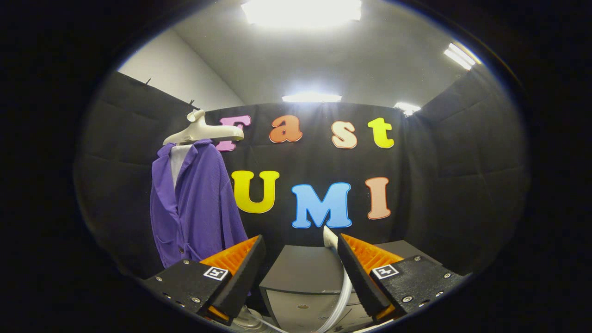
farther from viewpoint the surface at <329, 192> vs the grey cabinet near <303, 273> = surface at <329, 192>
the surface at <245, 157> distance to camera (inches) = 38.7
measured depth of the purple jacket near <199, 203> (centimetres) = 32.5
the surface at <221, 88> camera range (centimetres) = 217.4
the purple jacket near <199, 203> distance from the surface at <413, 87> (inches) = 135.7
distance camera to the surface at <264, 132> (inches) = 40.6
